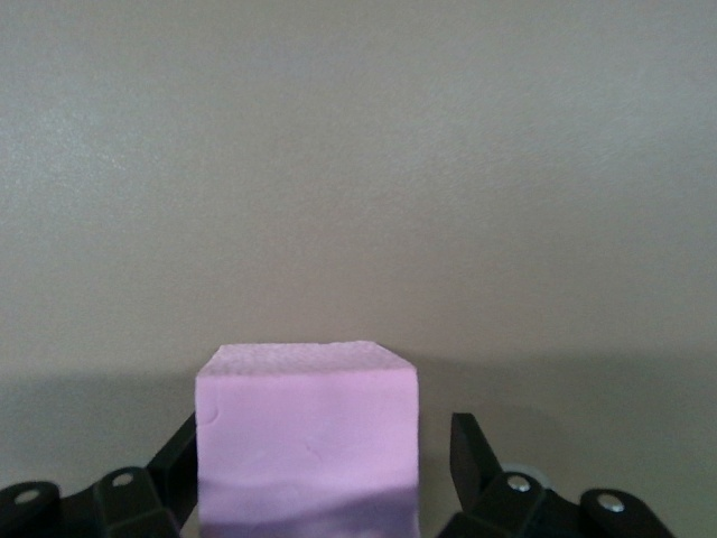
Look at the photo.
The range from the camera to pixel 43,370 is 7 inches.
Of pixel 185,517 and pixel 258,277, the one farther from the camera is pixel 258,277.
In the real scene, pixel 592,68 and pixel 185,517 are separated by 9 inches, point to point.
